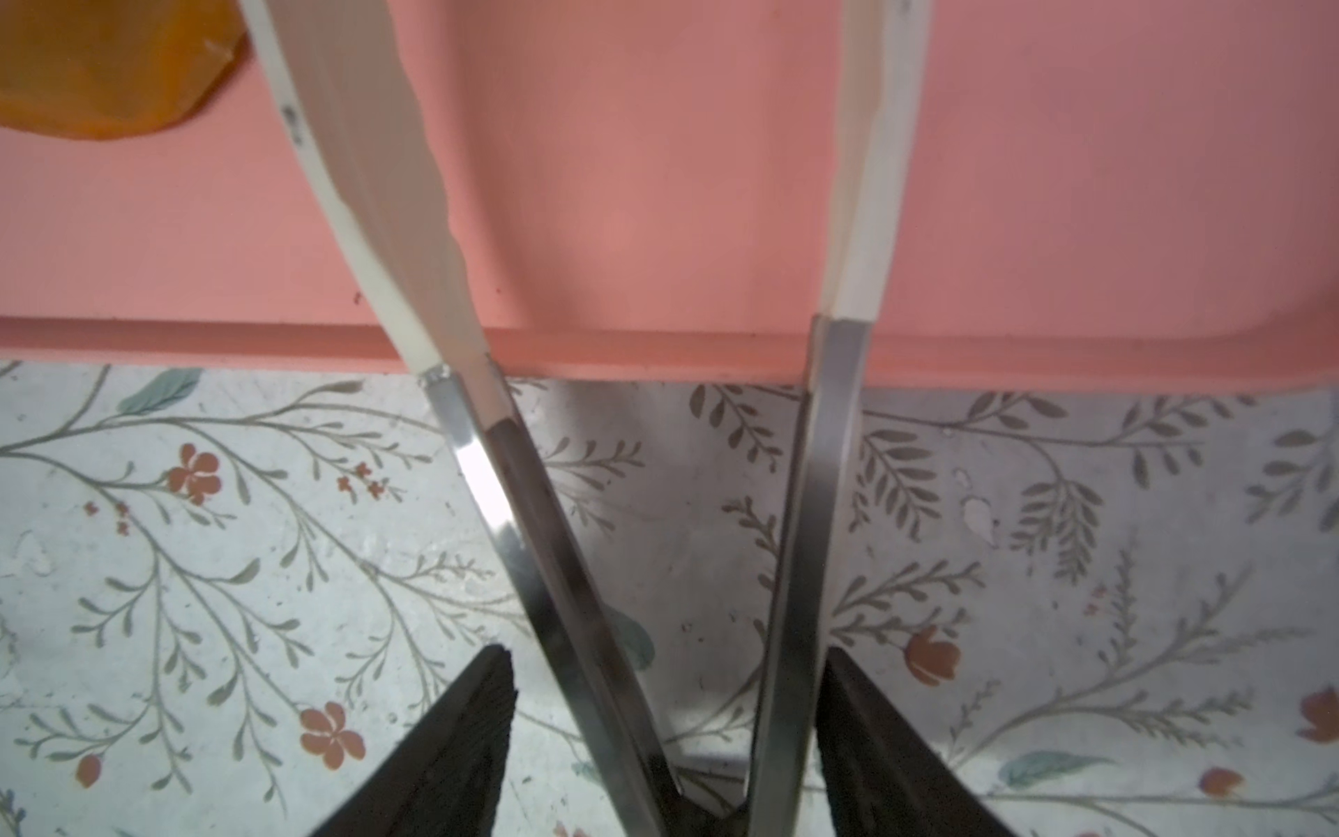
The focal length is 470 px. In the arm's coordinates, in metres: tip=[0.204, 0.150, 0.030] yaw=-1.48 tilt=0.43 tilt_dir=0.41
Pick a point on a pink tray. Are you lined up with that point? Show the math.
Pink tray: at (1118, 251)
Spot straight below the gripper: (671, 626)
Error right in the picture ≈ 0.091 m
Error up in the picture ≈ 0.079 m
Picture right, in the arm's axes = (cos(yaw), sin(yaw)) = (cos(-1.48), sin(-1.48)) = (0.091, -0.996)
Picture up, in the arm's axes = (-sin(yaw), cos(yaw)) = (0.996, 0.091)
Move = error right × picture right + error up × picture up = 0.091 × (0.091, -0.996) + 0.079 × (0.996, 0.091) = (0.087, -0.083) m
New position = tip + move = (0.204, 0.150) + (0.087, -0.083) = (0.291, 0.067) m
Length of the move = √(0.087² + (-0.083)²) = 0.120 m
Lined up (within 0.02 m)? 0.120 ≥ 0.02, so no
